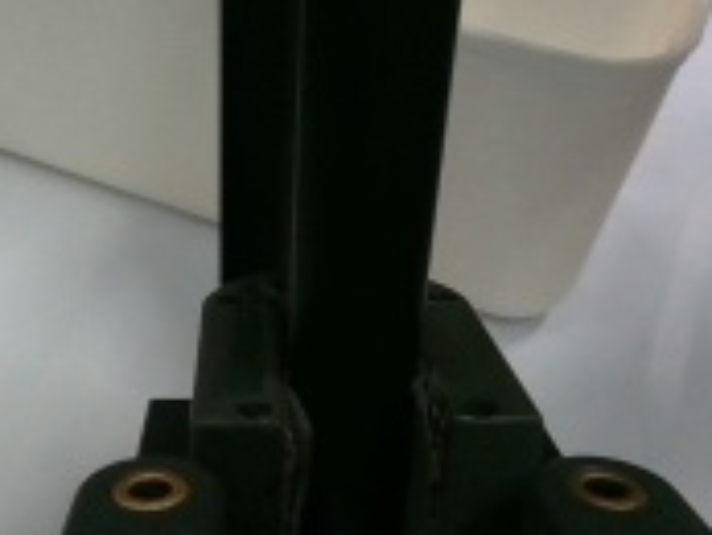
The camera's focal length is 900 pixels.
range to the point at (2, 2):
25 cm
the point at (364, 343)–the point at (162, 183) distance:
21 cm
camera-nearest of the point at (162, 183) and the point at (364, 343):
the point at (364, 343)
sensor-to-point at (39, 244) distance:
28 cm
